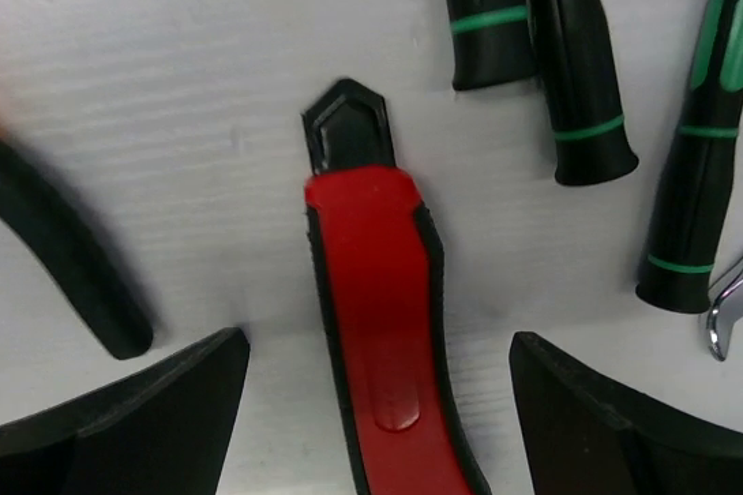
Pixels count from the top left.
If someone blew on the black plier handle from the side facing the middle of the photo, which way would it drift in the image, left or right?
left

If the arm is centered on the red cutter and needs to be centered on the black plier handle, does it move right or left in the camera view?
left

